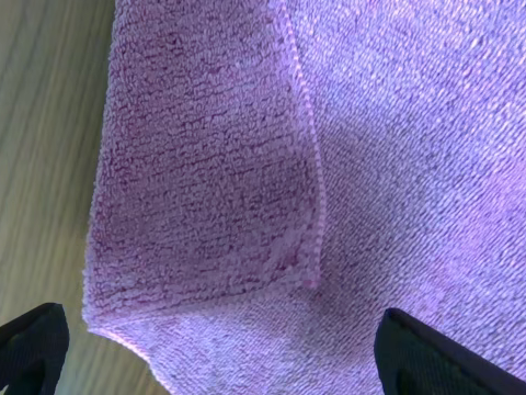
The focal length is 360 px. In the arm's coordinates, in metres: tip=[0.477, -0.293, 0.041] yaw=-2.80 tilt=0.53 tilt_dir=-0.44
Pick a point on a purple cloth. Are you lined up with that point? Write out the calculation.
Purple cloth: at (433, 76)
Where the gripper would land: (250, 287)
Gap right in the image ≈ 0.052 m
Gap up in the image ≈ 0.069 m
Image right, in the arm's axes = (cos(yaw), sin(yaw)) = (cos(-2.80), sin(-2.80)) = (-0.942, -0.335)
Image up, in the arm's axes = (-sin(yaw), cos(yaw)) = (0.335, -0.942)
Move = gap right × image right + gap up × image up = 0.052 × (-0.942, -0.335) + 0.069 × (0.335, -0.942) = (-0.026, -0.082) m
Goal = tip + move = (0.477, -0.293) + (-0.026, -0.082) = (0.451, -0.375) m
Distance to move = √((-0.026)² + (-0.082)²) = 0.086 m
Lined up (within 0.02 m)? 0.086 ≥ 0.02, so no
